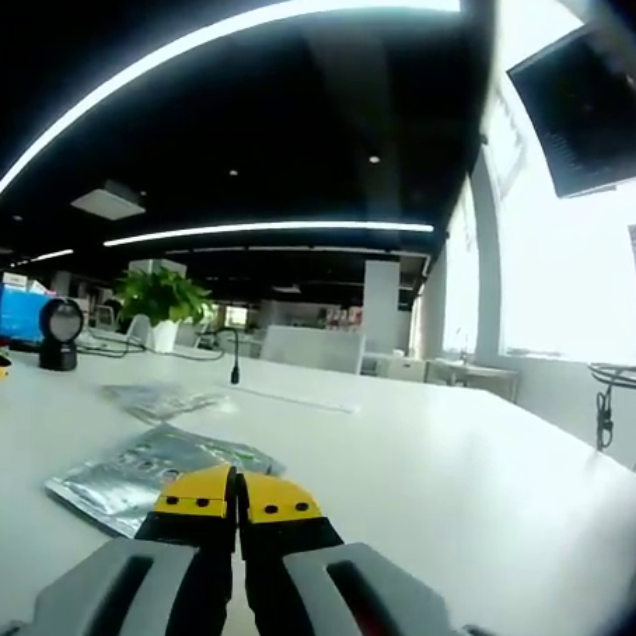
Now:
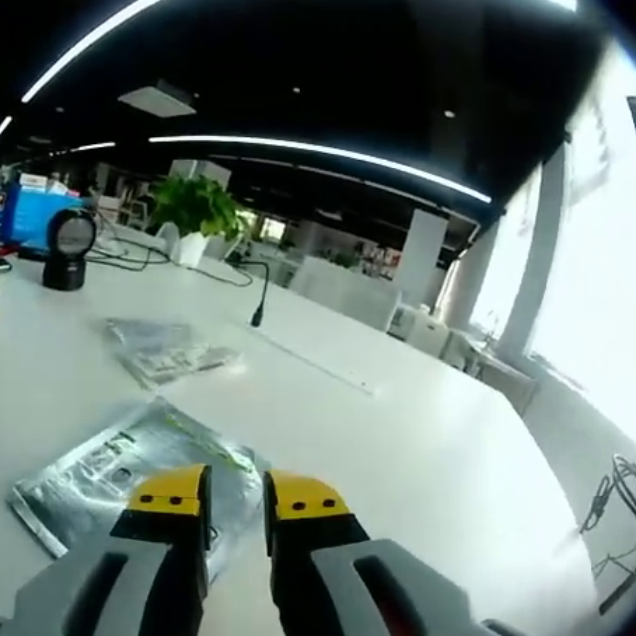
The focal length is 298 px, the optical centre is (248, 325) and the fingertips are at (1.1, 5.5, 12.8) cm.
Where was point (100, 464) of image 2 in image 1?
[125, 461]
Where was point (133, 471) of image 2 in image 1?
[158, 464]
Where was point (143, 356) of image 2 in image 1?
[142, 402]
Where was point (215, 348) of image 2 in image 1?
[203, 395]
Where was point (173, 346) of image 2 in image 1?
[167, 396]
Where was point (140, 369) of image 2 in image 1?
[142, 409]
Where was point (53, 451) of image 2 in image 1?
[79, 457]
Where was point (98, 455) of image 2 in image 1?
[122, 457]
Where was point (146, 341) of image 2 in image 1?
[142, 395]
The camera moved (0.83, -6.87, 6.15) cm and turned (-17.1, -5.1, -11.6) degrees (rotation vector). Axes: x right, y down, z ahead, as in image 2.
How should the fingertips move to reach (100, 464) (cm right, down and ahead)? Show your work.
In image 1: (125, 461)
Lens distortion: significant, but it mostly cancels in the depth
With the camera's turn undone = (125, 461) rotated by (17.1, 5.1, 11.6) degrees = (149, 340)
Shift in y = 340 - 464 = -124 px
Pixels from centre = 340 - 325 = 15 px
Depth = (focal length * move down - pixels from centre * move ahead) / shift = (298 * (-6.87) - 15 * 6.15) / (-124) = (-2047.26 - 92.25) / (-124) = -2139.51 / (-124) = 17.3 cm
Right of the camera: about -10.4 cm
Down from the camera: about 9.7 cm
Offset = (right, down, depth) - fingertips = (-10.4, 9.7, 17.3) - (1.1, 5.5, 12.8) = (-11.5, 4.2, 4.5) cm
Would closing now pinch that exact spot? no
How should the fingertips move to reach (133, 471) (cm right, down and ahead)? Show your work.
In image 1: (158, 464)
Lens distortion: significant, but it mostly cancels in the depth
With the camera's turn undone = (158, 464) rotated by (17.1, 5.1, 11.6) degrees = (177, 349)
Shift in y = 349 - 471 = -122 px
Pixels from centre = 349 - 325 = 24 px
Depth = (focal length * move down - pixels from centre * move ahead) / shift = (298 * (-6.87) - 24 * 6.15) / (-122) = (-2047.26 - 147.6) / (-122) = -2194.86 / (-122) = 18.0 cm
Right of the camera: about -8.1 cm
Down from the camera: about 10.2 cm
Offset = (right, down, depth) - fingertips = (-8.1, 10.2, 18.0) - (1.1, 5.5, 12.8) = (-9.2, 4.7, 5.2) cm
Would closing now pinch that exact spot? no
